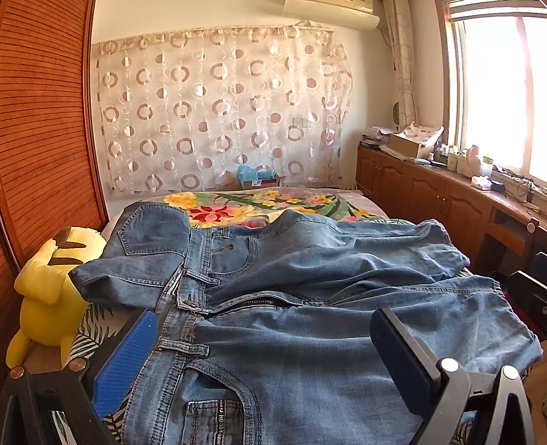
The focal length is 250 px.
Tell me how far into the scene point [264, 182] sits, measured from the camera. Answer in meters. Just the number.
2.04
For this image, determine the depth of point [363, 250]. Answer in meters. Just the number.
0.41
Estimate how far from the lens point [119, 45] is. Answer in meters. Just the number.
1.46
What's the depth to point [384, 129], in meters? Just the number.
2.02
How far is point [363, 250] to point [119, 45], in meters? Just the number.
2.35
At what distance from the camera does point [213, 169] appear, in meters? Just the number.
2.11
How much larger is the depth of point [264, 70] than that of point [234, 243], in meters? Just the number.
1.42
